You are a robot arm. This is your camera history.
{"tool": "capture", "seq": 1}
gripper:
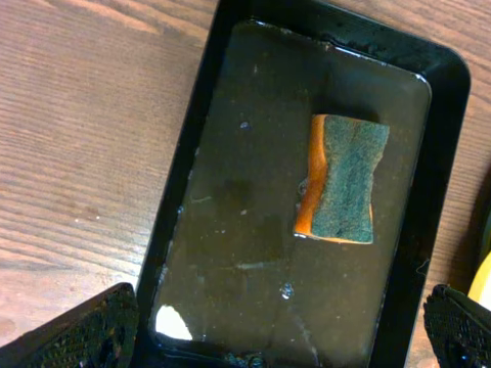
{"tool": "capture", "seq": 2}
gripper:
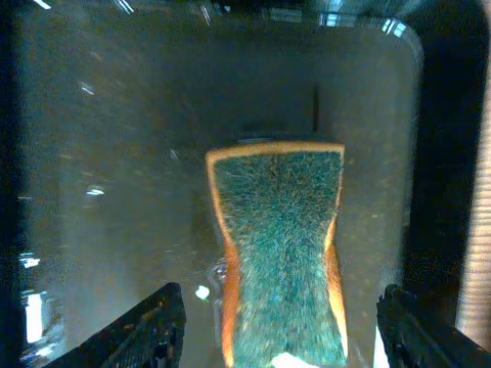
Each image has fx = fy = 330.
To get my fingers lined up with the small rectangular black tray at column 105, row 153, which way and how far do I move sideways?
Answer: left 7.6 cm
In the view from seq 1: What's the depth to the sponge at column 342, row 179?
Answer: 23.2 cm
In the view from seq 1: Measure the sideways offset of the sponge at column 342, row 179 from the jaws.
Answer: right 4.2 cm
